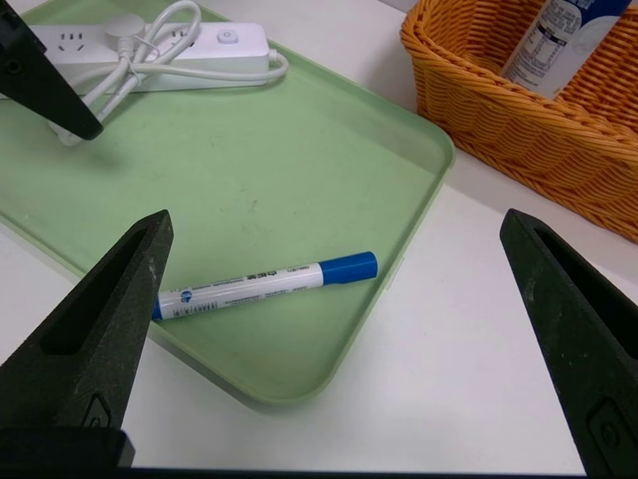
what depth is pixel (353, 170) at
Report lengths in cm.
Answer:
34.3
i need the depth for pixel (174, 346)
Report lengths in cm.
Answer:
24.7
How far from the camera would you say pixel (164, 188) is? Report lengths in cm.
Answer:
30.5
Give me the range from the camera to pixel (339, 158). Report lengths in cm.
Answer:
34.7
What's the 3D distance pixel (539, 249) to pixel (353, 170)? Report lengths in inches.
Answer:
9.9
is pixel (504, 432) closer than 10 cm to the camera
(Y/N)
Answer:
N
